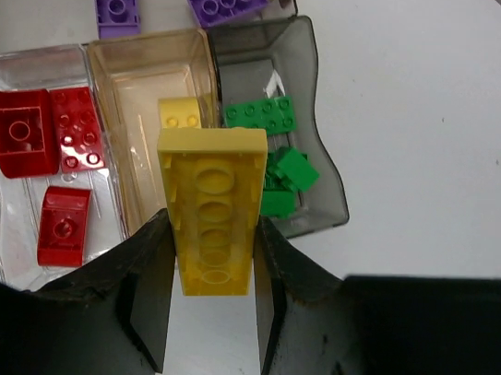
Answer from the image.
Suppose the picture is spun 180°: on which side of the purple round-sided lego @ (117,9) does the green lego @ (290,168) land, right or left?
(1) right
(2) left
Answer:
2
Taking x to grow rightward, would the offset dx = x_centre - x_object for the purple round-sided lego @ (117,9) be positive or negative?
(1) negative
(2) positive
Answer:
2
